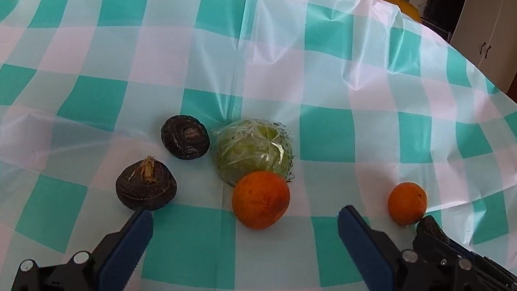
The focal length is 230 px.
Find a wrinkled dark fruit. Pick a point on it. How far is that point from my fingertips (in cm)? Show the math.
Where the fingertips would meet: pixel (245, 205), depth ≈ 13.1 cm
Wrinkled dark fruit: pixel (184, 135), depth ≈ 17.7 cm
Ahead = object depth − fingertip depth = 17.7 − 13.1 = 4.6 cm
Right of the fingertips ≈ -4.9 cm
Down from the fingertips ≈ -4.3 cm
Distance = √(ahead² + right² + down²) = √(4.6² + (-4.9)² + (-4.3)²) = 8.0 cm
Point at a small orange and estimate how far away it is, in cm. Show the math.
Position in the image: (262, 193)
Edges: (237, 217), (284, 179)
Apparent span = √((284 − 237)² + (217 − 179)²) = 60 px
Physical span ≈ 3.9 cm
Depth = focal length × physical span ÷ apparent span = 230 × 3.9 ÷ 60 = 14.9 cm
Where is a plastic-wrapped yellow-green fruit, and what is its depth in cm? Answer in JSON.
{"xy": [248, 146], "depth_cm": 16.4}
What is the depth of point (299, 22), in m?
0.209
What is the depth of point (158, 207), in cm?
14.0
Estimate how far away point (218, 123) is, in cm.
20.9
